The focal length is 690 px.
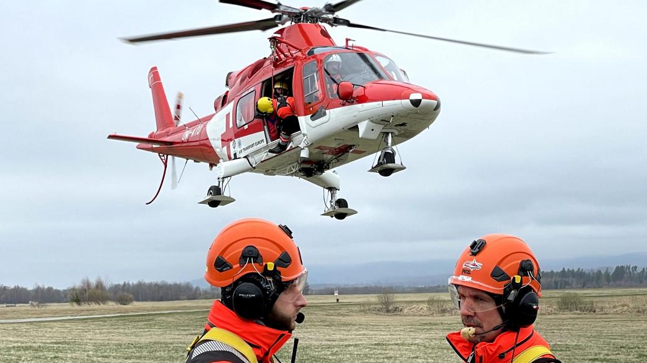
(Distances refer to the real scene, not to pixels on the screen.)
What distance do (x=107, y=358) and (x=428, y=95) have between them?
10.5 m

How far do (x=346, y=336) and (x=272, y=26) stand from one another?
484 inches

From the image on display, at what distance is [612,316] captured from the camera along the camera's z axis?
32.4 meters

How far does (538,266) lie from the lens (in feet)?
14.0

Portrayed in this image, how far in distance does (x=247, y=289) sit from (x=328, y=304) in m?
53.9

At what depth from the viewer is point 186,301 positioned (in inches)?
3024

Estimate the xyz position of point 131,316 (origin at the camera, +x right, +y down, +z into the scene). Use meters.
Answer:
(-11.22, 7.87, 40.22)

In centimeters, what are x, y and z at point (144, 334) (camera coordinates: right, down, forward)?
(-682, 580, 2614)

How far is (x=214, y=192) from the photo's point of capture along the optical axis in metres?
17.1

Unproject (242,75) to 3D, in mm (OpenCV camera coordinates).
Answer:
(-2135, -2811, 18234)

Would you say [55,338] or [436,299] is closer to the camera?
[55,338]

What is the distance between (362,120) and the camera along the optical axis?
47.6ft

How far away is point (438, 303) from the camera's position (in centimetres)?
4125

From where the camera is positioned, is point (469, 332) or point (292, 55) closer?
point (469, 332)

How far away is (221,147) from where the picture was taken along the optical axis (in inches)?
719

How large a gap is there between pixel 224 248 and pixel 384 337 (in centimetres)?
2136

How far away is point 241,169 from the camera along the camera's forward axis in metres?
17.2

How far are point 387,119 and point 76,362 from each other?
9.51m

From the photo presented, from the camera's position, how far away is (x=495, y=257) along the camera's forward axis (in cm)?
420

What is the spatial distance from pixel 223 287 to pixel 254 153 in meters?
13.4

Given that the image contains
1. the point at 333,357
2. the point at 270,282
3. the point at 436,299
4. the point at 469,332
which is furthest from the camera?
the point at 436,299

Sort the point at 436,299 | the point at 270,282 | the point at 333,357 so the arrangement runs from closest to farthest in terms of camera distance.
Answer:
the point at 270,282 → the point at 333,357 → the point at 436,299

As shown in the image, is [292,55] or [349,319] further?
[349,319]
